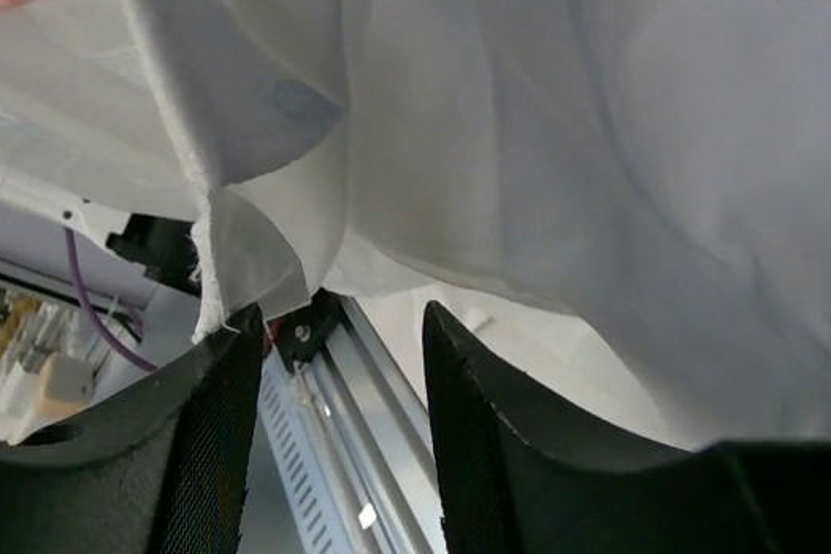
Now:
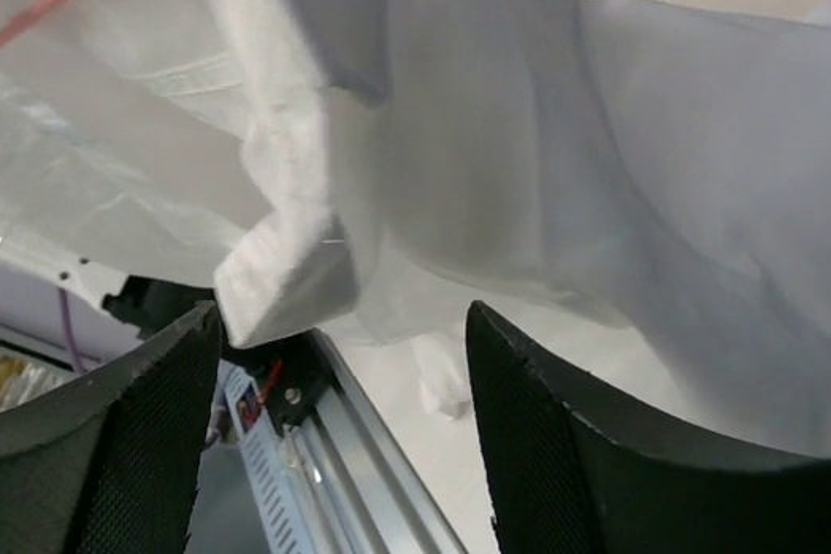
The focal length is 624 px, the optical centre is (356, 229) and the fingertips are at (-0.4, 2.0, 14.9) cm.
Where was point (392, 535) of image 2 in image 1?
[398, 464]
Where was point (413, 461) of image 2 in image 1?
[421, 395]
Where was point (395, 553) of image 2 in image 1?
[401, 481]
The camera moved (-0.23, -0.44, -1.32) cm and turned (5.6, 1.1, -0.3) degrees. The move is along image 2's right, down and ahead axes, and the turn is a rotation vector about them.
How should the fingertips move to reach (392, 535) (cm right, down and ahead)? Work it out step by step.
Same point in image 1: (398, 464)
Lens distortion: small
Corrected for the turn = (398, 464) rotated by (-5.6, -1.1, 0.3) degrees = (386, 536)
Disparity in x = 386 - 392 = -6 px, too small to triangulate
Depth by eye ≈ 36.5 cm
Right of the camera ≈ 2.1 cm
Down from the camera ≈ 18.1 cm
From the fingertips = (right, down, depth) - fingertips = (2.1, 18.1, 36.5) - (-0.4, 2.0, 14.9) = (2.5, 16.1, 21.6) cm
Between the fingers? no
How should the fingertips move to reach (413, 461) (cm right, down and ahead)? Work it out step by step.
Same point in image 1: (421, 395)
Lens distortion: small
Corrected for the turn = (421, 395) rotated by (-5.6, -1.1, 0.3) degrees = (410, 462)
Disparity in x = 410 - 413 = -3 px, too small to triangulate
Depth by eye ≈ 38.0 cm
Right of the camera = (x - centre x) · depth / focal length = (413 - 356) · 38.0 / 624 = 3.5 cm
Down from the camera = (y - centre y) · depth / focal length = (461 - 229) · 38.0 / 624 = 14.1 cm
From the fingertips = (right, down, depth) - fingertips = (3.5, 14.1, 38.0) - (-0.4, 2.0, 14.9) = (3.9, 12.1, 23.1) cm
Between the fingers? no
